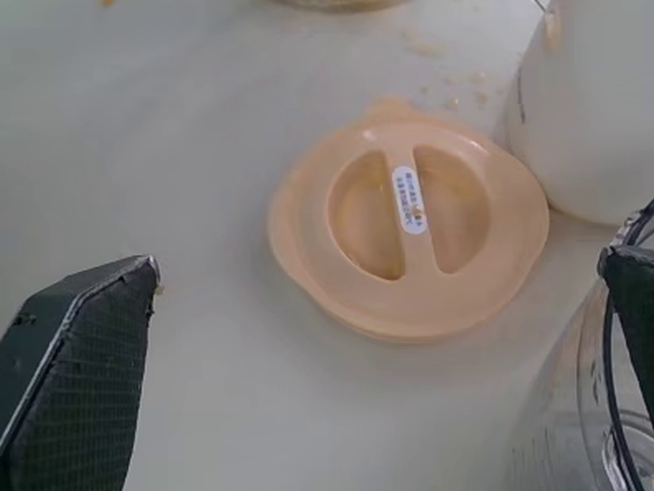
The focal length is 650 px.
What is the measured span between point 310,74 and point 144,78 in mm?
98

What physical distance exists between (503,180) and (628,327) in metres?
0.23

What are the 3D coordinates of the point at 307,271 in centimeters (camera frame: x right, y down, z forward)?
(-0.9, 1.2, 30.0)

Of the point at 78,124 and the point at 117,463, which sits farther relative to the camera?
the point at 78,124

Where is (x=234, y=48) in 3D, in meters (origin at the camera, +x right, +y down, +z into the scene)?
(-0.055, -0.118, 0.391)

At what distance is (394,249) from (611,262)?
0.21 metres

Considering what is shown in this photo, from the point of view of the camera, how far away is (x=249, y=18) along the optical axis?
15.80 inches

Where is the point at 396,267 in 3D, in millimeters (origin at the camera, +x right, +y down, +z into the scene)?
(33, 10, 307)

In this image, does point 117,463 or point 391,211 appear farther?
point 391,211

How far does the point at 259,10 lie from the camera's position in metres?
0.41

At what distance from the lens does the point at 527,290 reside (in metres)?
0.31

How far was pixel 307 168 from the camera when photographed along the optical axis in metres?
0.32

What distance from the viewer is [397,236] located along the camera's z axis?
304 millimetres

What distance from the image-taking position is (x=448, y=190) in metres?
0.32

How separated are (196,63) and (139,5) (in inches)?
2.54

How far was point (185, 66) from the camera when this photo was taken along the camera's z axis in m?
0.39

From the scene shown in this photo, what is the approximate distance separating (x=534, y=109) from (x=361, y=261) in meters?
0.11

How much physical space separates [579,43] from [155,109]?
226mm

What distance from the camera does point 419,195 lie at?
1.008 ft

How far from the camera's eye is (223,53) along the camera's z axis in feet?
1.28

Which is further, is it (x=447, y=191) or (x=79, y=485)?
(x=447, y=191)
